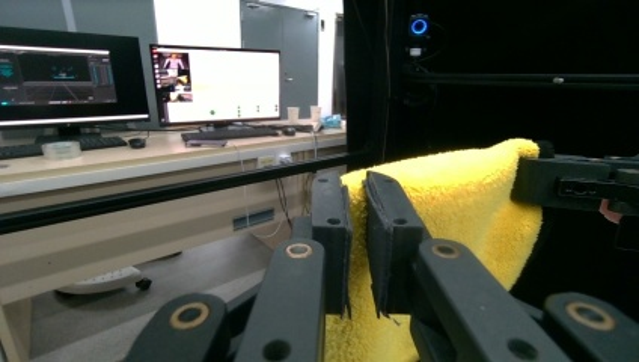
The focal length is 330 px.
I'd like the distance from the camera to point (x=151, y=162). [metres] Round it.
Around 1.2 m.
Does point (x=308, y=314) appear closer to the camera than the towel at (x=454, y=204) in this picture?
yep
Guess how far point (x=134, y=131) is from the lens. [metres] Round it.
It's 1.6 m away.
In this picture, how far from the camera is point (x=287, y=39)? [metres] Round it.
5.1 m, roughly.
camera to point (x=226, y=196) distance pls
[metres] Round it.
I'd say 1.4 m.
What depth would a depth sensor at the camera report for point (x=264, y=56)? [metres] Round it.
1.7 m or so.
